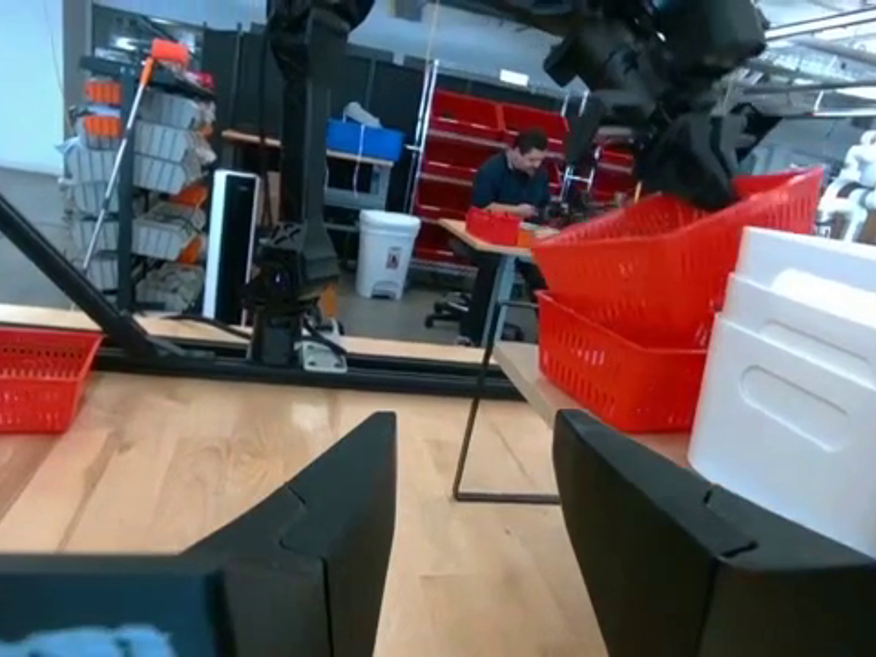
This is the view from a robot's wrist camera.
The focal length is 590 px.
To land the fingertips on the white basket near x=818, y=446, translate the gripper 14.1 cm right, 6.2 cm down and 9.6 cm forward.
